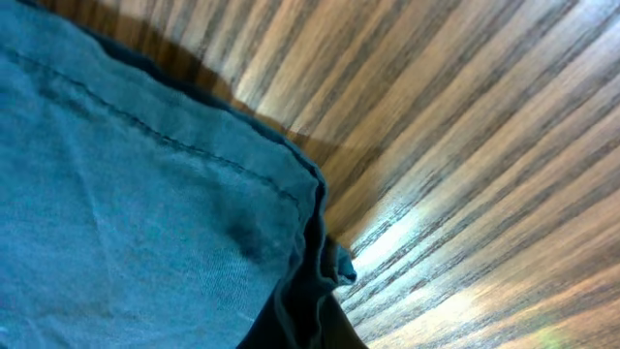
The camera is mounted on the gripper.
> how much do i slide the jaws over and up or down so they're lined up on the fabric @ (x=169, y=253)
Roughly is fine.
left 4cm; up 1cm
